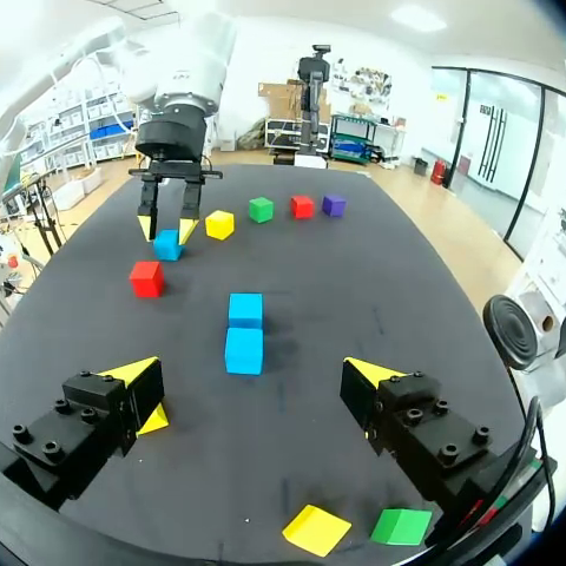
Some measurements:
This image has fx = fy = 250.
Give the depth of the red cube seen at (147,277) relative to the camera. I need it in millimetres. Approximately 254mm.
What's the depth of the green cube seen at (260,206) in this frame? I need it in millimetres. About 389mm.
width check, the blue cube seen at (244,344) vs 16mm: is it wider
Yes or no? Yes
